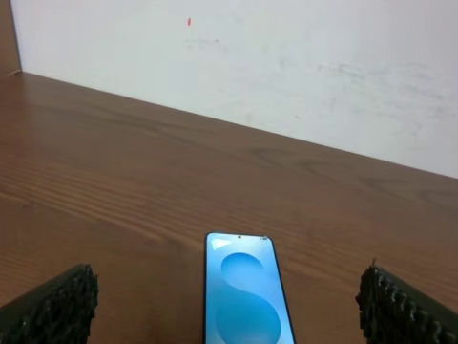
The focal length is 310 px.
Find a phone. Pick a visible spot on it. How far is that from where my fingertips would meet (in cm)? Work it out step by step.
Where the fingertips would meet: at (228, 282), depth: about 9.5 cm
Phone: at (246, 318), depth: about 26.6 cm
Forward = object depth - fingertip depth = 26.6 - 9.5 = 17.1 cm
Right of the fingertips: about 1.4 cm
Down from the fingertips: about 9.2 cm
Straight-line distance = sqrt(forward^2 + right^2 + down^2) = sqrt(17.1^2 + 1.4^2 + 9.2^2) = 19.5 cm
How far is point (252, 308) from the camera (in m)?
0.28
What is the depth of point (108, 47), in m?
0.60
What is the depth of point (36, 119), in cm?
50.0
